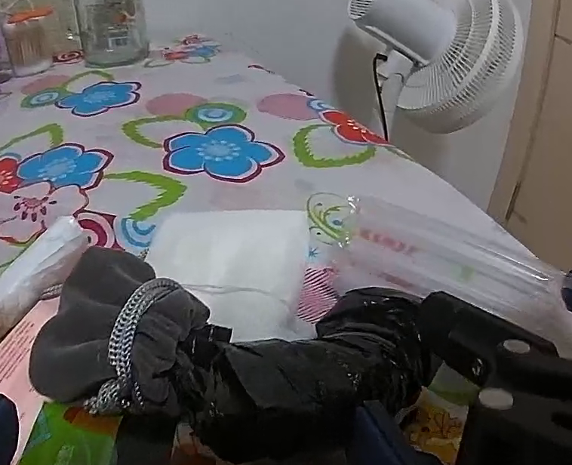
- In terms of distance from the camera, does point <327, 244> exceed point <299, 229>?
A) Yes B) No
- A)
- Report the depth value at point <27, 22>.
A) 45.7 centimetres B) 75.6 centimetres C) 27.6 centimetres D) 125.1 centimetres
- A)
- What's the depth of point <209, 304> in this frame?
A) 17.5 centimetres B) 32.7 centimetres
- A)
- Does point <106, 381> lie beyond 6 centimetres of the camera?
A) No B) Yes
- B)
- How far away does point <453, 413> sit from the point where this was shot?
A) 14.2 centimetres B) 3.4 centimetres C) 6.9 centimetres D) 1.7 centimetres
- A)
